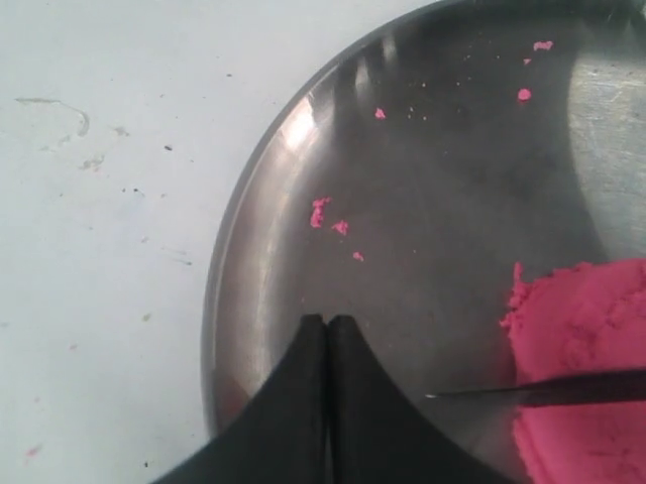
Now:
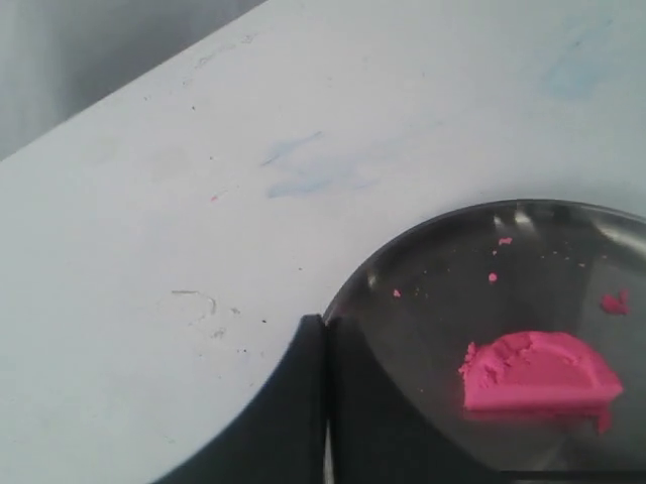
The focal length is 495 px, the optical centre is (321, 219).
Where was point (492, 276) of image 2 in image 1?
[523, 94]
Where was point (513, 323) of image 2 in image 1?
[551, 158]
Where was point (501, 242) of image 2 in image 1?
[536, 47]
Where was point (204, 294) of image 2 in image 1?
[71, 106]
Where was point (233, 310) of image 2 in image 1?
[118, 130]
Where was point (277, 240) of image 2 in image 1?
[193, 32]
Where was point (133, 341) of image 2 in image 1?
out of view
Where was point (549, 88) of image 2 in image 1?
out of view
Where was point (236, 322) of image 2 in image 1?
[123, 147]
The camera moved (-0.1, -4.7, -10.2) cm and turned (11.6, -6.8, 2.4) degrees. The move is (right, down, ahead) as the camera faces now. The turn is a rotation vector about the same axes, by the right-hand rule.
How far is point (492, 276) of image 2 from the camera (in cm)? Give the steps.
Match in image 1: (523, 94)
Lens distortion: small
Without the rotation = (523, 94) rotated by (-11.6, 6.8, -2.4) degrees = (584, 183)
Disparity in y = 183 - 276 = -93 px
Pixels from centre = 183 - 219 = -36 px
Depth = (focal length * move down - pixels from centre * move ahead) / disparity = (495 * (-4.7) - (-36) * (-10.2)) / (-93) = (-2326.5 - 367.2) / (-93) = -2693.7 / (-93) = 29.0 cm
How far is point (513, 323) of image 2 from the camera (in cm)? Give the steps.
Match in image 1: (551, 158)
Lens distortion: small
Without the rotation = (551, 158) rotated by (-11.6, 6.8, -2.4) degrees = (624, 247)
Disparity in x = 624 - 513 = 111 px
Pixels from centre = 624 - 321 = 303 px
Depth = (focal length * move right - pixels from centre * move ahead) / disparity = (495 * (-0.1) - 303 * (-10.2)) / 111 = (-49.5 - (-3090.6)) / 111 = 3041.1 / 111 = 27.4 cm
